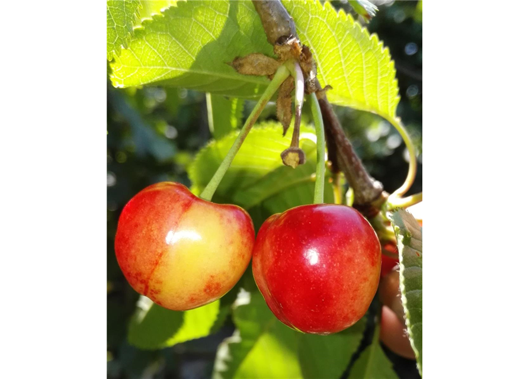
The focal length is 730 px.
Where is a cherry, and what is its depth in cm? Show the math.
Position in the image: (182, 246)
Opposite edges: (117, 231), (249, 261)
Size in the image = sqrt((249 - 117)^2 + (261 - 231)^2) = 135 px
Physical size: about 2.3 cm
Depth = focal length * physical size / size in the image = 730 * 2.3 / 135 = 12.4 cm
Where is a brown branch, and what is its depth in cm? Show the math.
Position in the image: (348, 159)
Opposite edges: (318, 100), (371, 202)
Size in the image = sqrt((371 - 318)^2 + (202 - 100)^2) = 115 px
Physical size: about 2.5 cm
Depth = focal length * physical size / size in the image = 730 * 2.5 / 115 = 15.9 cm
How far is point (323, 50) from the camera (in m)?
0.152
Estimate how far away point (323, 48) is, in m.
0.151
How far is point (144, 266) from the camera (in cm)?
12.4
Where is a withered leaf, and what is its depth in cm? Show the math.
Position in the image: (285, 103)
Opposite edges: (283, 135), (289, 76)
Size in the image = sqrt((289 - 283)^2 + (135 - 76)^2) = 59 px
Physical size: about 1.1 cm
Depth = focal length * physical size / size in the image = 730 * 1.1 / 59 = 13.6 cm
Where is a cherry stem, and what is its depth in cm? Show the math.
Position in the image: (245, 132)
Opposite edges: (204, 198), (285, 67)
Size in the image = sqrt((285 - 204)^2 + (198 - 67)^2) = 154 px
Physical size: about 2.8 cm
Depth = focal length * physical size / size in the image = 730 * 2.8 / 154 = 13.3 cm
